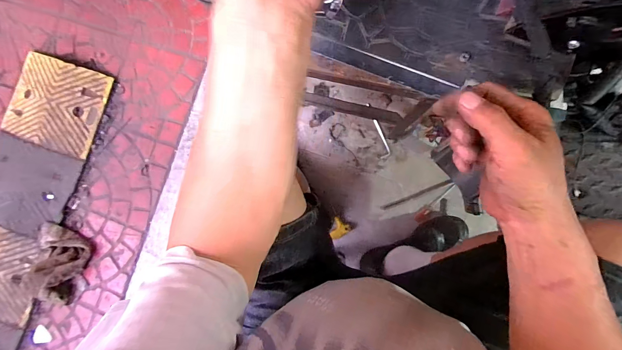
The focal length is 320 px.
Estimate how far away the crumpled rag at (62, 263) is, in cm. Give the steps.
Edge pixels: (70, 229), (42, 301)
Physical size: about 21.2 cm
Size in the image = sqrt((70 - 42)^2 + (301 - 229)^2) = 77 px
Depth = focal length * physical size / size in the image = 320 * 21.2 / 77 = 88.1 cm
